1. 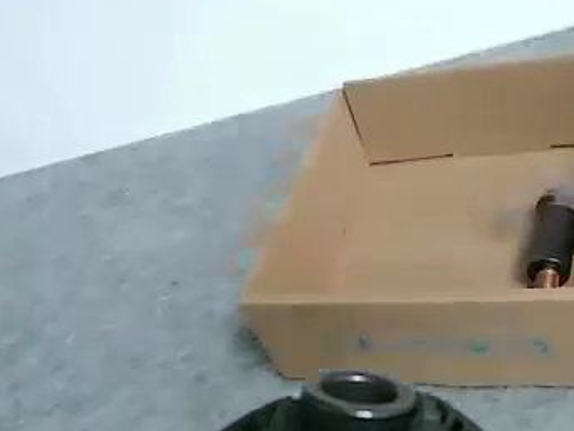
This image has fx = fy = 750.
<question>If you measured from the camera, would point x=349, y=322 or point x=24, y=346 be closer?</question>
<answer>point x=349, y=322</answer>
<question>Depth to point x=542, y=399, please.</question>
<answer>approx. 27.0 centimeters</answer>
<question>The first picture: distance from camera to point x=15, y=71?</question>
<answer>approx. 53.2 centimeters</answer>
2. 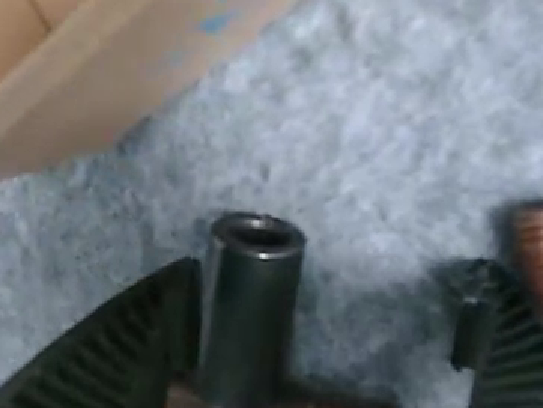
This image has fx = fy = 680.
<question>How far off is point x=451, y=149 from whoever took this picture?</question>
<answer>approx. 10.9 centimeters</answer>
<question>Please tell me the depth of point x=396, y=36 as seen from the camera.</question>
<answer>approx. 10.7 centimeters</answer>
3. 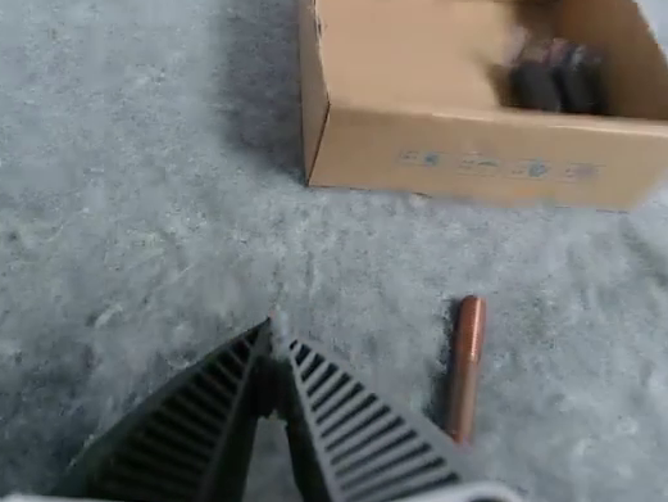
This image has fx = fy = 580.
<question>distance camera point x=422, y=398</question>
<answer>approx. 20.3 centimeters</answer>
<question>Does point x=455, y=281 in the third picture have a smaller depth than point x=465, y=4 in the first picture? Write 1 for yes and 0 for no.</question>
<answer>1</answer>
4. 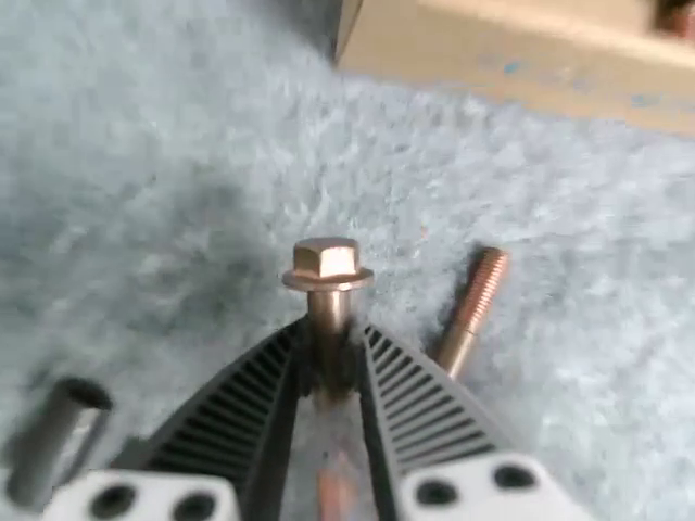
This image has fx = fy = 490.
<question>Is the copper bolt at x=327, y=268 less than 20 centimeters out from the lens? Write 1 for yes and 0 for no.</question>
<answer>1</answer>
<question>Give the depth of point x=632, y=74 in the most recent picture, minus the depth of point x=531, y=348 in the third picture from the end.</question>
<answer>2.6 centimeters</answer>
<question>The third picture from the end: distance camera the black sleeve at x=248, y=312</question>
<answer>approx. 12.0 centimeters</answer>
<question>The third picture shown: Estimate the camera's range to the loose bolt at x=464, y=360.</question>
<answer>approx. 20.8 centimeters</answer>
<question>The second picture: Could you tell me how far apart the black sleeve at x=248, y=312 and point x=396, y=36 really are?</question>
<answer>approx. 5.3 centimeters</answer>
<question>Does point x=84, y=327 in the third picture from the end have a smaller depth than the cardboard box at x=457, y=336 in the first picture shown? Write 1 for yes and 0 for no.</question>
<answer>1</answer>
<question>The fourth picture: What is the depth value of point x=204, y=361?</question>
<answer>approx. 15.4 centimeters</answer>
